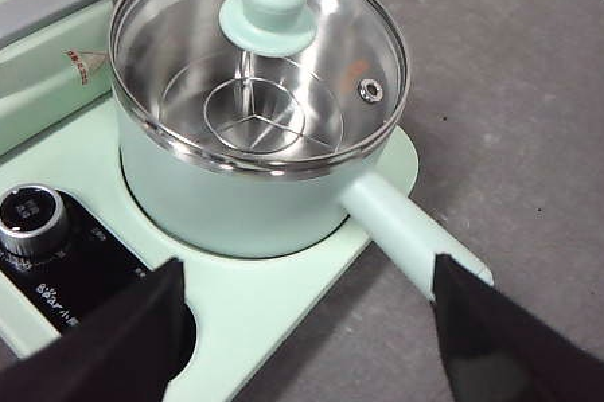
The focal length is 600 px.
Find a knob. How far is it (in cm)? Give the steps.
Location: (30, 217)
Edges: (19, 185), (42, 254)
Apparent size = √((42 - 19)² + (254 - 185)²) = 73 px
True size ≈ 3.8 cm
Depth = focal length · true size / apparent size = 600 · 3.8 / 73 = 31.2 cm
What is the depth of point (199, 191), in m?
0.29
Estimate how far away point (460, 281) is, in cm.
10.7
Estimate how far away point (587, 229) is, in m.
0.46
